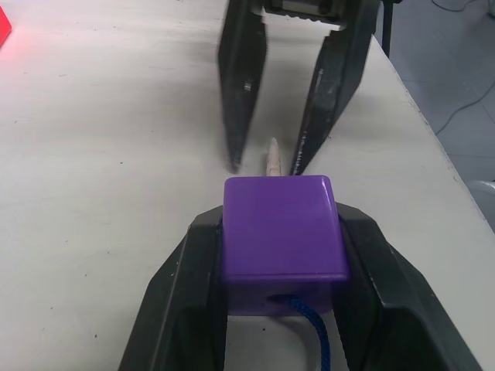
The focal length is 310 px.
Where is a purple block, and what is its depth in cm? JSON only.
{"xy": [282, 236], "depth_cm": 7.4}
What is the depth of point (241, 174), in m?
0.12
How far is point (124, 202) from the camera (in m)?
0.11
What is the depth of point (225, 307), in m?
0.07
